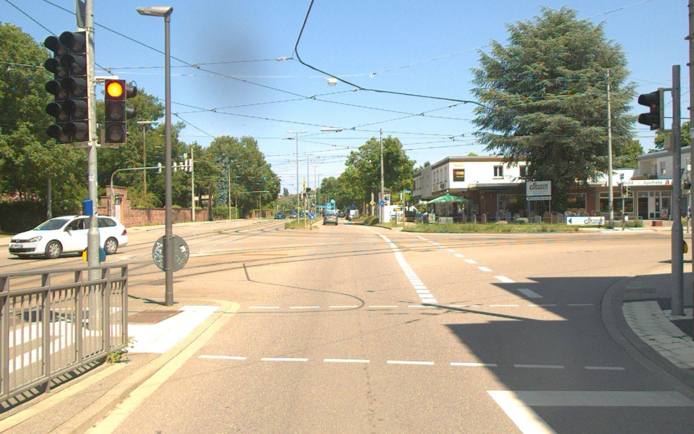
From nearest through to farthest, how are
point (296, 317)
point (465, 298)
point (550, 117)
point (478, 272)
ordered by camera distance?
1. point (296, 317)
2. point (465, 298)
3. point (478, 272)
4. point (550, 117)

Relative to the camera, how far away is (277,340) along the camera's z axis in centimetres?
881

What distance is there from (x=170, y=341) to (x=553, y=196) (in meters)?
59.2

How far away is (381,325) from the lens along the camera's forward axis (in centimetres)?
985

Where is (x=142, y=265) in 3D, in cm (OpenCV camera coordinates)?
(-614, 139, 2160)

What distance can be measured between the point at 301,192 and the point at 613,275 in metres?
50.0

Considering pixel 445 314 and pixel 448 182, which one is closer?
pixel 445 314

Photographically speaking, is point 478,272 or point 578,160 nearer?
point 478,272

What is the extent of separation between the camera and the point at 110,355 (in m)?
7.20

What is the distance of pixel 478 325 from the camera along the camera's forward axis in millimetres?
9864

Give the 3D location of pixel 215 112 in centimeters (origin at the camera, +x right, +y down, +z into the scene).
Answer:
(-510, -387, 2778)

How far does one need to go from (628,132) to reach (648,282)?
50.3m

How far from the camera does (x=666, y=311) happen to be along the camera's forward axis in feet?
34.8

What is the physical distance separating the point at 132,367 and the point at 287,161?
164ft

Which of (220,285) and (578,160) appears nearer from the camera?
(220,285)

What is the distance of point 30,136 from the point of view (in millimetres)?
49070

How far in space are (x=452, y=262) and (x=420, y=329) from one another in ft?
39.1

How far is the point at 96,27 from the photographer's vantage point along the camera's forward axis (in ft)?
31.4

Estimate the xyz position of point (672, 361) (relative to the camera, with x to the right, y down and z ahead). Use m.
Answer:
(3.41, 1.44, 7.41)

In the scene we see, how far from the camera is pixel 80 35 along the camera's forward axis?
8982mm

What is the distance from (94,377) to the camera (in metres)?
6.56

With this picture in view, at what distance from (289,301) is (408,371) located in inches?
226

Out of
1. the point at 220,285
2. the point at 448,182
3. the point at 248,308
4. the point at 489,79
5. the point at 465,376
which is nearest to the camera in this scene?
the point at 465,376
